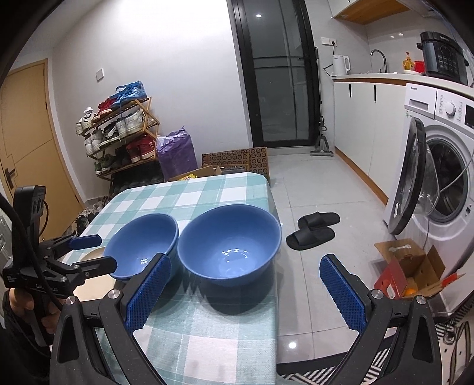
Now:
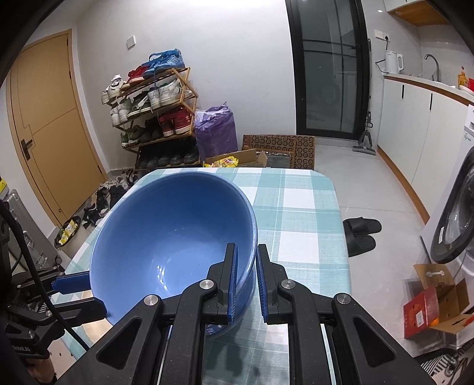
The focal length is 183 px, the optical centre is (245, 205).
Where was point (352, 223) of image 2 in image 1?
[308, 219]
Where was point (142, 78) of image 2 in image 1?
[110, 109]
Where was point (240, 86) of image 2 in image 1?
[195, 110]
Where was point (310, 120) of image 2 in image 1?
[268, 134]
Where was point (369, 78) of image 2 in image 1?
[319, 84]
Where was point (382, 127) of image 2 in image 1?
[337, 129]
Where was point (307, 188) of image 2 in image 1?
[243, 185]
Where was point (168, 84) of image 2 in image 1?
[132, 114]
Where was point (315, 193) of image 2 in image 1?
[248, 188]
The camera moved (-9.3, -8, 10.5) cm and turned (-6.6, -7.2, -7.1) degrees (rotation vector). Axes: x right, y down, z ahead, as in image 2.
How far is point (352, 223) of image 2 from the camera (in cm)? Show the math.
Same point in image 1: (308, 219)
Lens distortion: too large to triangulate
Depth ≈ 84.3 cm
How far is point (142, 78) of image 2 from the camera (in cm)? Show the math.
Same point in image 1: (110, 109)
Lens distortion: too large to triangulate
Depth ≈ 77.3 cm
